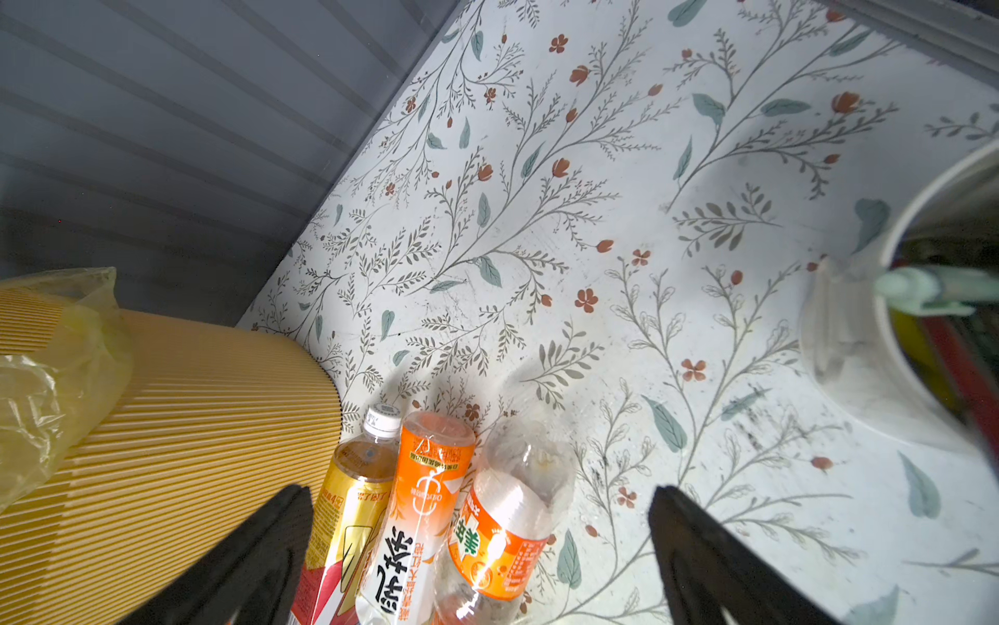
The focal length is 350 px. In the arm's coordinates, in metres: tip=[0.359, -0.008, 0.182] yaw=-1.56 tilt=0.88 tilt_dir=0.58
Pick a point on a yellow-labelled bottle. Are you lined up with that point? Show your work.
Yellow-labelled bottle: at (351, 500)
Where the gripper would land if it went straight down: (616, 440)
Offset right in the picture ≈ -0.192 m
Offset up in the picture ≈ -0.047 m
Picture right, in the arm's axes = (cos(yaw), sin(yaw)) = (cos(-1.56), sin(-1.56)) = (0.011, -1.000)
Picture up, in the arm's axes = (-sin(yaw), cos(yaw)) = (1.000, 0.011)
Move = offset right * picture right + offset up * picture up = -0.192 * (0.011, -1.000) + (-0.047) * (1.000, 0.011) = (-0.049, 0.191) m
Goal = tip + move = (0.359, -0.008) + (-0.049, 0.191) = (0.310, 0.183) m
Distance to move = sqrt((-0.049)^2 + 0.191^2) = 0.197 m
Lined up (within 0.02 m)? 0.197 >= 0.02, so no
